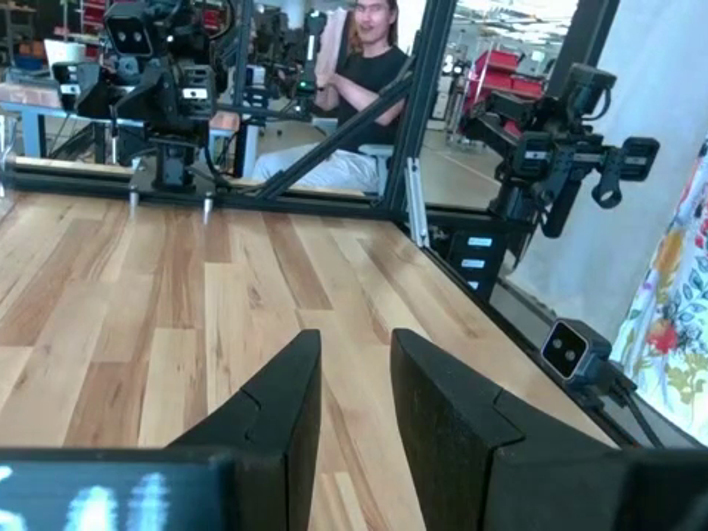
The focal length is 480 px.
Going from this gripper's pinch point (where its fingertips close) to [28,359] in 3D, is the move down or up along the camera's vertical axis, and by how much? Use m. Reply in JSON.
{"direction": "down", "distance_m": 0.051}

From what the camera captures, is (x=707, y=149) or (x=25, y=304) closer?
(x=25, y=304)

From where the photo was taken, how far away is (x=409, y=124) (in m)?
0.78

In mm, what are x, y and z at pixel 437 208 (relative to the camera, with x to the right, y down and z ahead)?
(151, -104, 895)

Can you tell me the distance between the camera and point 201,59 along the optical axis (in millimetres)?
598

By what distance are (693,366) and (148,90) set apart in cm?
229.8

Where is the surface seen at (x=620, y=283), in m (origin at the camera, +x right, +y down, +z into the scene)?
(1.306, 0.092, 2.448)

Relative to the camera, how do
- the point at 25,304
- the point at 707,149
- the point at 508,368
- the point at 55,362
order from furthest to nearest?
the point at 707,149 → the point at 508,368 → the point at 25,304 → the point at 55,362

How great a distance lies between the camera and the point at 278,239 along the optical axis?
0.66 meters

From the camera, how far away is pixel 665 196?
2194 mm

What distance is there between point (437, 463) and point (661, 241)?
2520mm

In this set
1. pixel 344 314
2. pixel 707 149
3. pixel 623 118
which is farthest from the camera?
pixel 623 118

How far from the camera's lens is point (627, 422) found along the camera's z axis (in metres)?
0.41

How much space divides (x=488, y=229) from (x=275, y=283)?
505mm

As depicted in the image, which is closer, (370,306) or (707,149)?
(370,306)

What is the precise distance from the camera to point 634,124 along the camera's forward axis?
7.607 feet

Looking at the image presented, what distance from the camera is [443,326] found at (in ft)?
1.71

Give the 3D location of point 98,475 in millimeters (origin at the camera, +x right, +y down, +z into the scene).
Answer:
(-19, 16, 34)

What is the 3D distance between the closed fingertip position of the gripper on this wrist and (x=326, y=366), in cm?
31.0

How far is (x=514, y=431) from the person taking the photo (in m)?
0.06

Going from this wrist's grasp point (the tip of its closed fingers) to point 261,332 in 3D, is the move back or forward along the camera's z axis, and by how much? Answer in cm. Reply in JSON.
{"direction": "forward", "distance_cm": 33.0}

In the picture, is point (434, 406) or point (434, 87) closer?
point (434, 406)

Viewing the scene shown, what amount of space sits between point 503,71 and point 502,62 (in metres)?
0.08

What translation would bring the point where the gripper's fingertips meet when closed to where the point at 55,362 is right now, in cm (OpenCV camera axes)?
(-22.8, 5.3, 23.3)

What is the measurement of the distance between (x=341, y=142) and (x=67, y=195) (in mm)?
417

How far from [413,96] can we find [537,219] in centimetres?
36.3

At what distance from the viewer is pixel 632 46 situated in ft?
7.52
